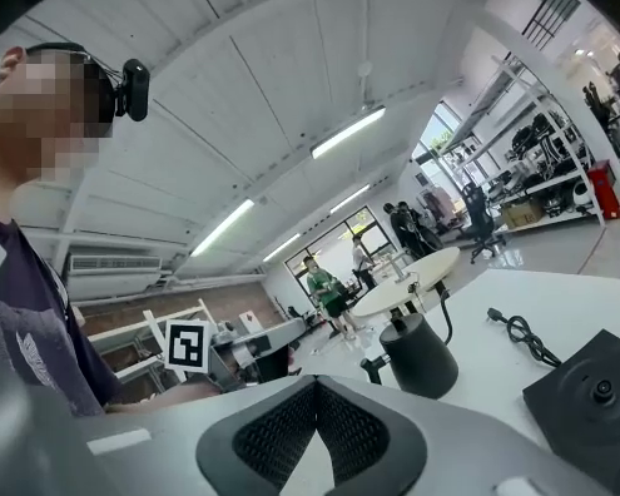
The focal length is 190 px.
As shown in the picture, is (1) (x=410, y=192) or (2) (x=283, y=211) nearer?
(2) (x=283, y=211)

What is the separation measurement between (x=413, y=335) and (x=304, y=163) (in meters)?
2.850

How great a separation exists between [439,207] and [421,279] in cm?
521.6

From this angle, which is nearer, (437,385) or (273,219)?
(437,385)

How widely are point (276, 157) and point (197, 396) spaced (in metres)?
2.781

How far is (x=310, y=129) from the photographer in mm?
2405

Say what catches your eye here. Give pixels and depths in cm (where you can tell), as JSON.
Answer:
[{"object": "cord", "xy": [525, 332]}, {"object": "kettle", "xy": [417, 355], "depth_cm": 27.7}]

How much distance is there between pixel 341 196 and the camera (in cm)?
463.3

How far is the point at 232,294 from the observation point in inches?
178.98

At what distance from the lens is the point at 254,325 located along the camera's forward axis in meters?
3.635

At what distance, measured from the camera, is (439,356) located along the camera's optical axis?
27.3cm

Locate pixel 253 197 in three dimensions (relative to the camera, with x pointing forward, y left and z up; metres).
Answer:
(2.754, 0.821, 0.755)

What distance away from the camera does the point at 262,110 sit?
5.897 ft

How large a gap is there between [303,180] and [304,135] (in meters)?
1.046

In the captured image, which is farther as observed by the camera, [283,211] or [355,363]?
[283,211]

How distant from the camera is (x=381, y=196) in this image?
5219mm

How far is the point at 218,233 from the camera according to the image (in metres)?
2.535

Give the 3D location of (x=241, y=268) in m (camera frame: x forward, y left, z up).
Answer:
(4.698, 1.763, -0.496)
